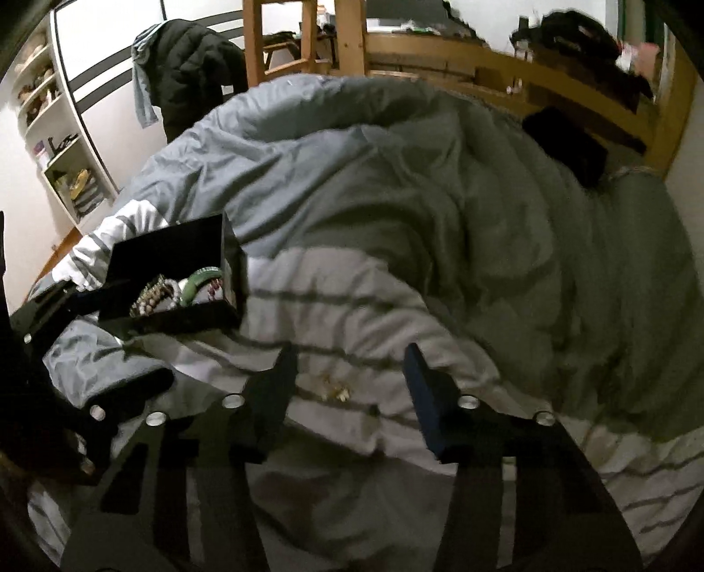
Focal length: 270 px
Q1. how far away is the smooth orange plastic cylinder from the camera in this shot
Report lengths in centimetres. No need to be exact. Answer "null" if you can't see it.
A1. null

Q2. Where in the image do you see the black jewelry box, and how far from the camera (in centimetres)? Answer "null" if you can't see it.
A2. (172, 281), 30 centimetres

